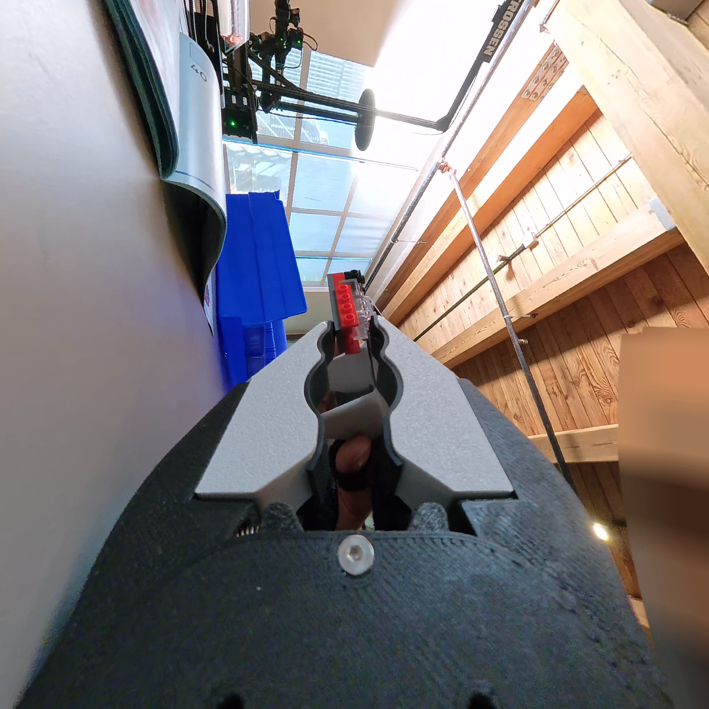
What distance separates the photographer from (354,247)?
14.054 ft

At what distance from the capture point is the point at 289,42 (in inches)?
56.81

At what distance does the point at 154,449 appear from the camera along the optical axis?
0.101m

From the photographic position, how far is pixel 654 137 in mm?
1421

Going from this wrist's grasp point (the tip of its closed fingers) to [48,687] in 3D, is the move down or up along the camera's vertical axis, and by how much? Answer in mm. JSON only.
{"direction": "down", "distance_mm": 62}

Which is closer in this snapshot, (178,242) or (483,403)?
(483,403)

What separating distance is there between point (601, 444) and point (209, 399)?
8.709ft

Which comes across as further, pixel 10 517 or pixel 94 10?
pixel 94 10

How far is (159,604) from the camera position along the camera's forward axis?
4.5 centimetres

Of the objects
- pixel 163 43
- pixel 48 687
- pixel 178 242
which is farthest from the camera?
pixel 178 242

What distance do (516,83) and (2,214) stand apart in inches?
139.01

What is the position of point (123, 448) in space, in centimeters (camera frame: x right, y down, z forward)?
(-6.1, 2.5, 7.9)

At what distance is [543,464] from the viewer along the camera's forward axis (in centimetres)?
6.9

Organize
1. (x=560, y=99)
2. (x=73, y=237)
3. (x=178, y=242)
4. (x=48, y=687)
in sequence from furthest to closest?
(x=560, y=99)
(x=178, y=242)
(x=73, y=237)
(x=48, y=687)

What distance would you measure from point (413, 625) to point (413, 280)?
14.495 ft

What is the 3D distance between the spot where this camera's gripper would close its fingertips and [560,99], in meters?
3.114

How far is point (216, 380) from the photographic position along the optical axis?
0.305 metres

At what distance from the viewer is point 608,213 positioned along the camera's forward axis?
7.245ft

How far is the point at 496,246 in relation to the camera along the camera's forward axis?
3.190 meters

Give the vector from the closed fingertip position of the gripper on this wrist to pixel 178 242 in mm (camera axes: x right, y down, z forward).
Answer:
(-101, -48, 18)

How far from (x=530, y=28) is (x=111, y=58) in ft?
10.753

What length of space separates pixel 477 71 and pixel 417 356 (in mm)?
1972

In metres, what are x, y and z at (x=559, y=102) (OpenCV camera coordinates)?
(1.499, -1.848, 2.178)

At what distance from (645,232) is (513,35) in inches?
62.86

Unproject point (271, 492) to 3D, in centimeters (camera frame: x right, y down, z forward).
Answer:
(-1.8, 3.0, 6.5)

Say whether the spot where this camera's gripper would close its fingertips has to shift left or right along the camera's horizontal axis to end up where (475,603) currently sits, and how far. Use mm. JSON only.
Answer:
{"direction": "right", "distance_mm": 18}

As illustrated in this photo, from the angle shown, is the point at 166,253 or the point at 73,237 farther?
the point at 166,253
